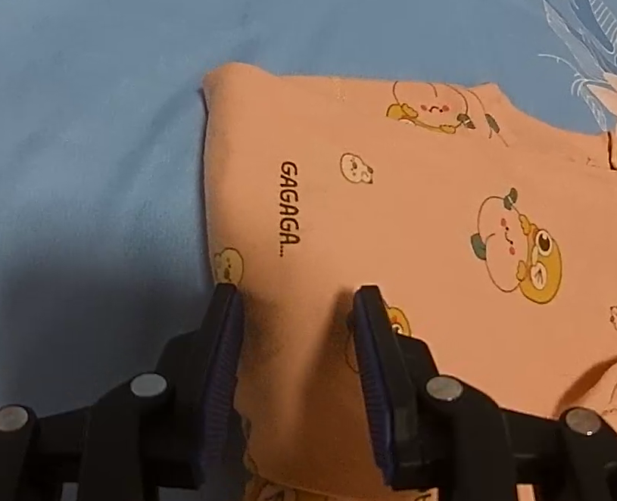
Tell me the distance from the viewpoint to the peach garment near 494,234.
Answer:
The peach garment near 494,234 is at a depth of 180 mm.
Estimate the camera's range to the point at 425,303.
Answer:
The point at 425,303 appears at a camera distance of 156 mm.
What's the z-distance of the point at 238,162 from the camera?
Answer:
From where the picture was taken, the point at 238,162 is about 147 mm away.
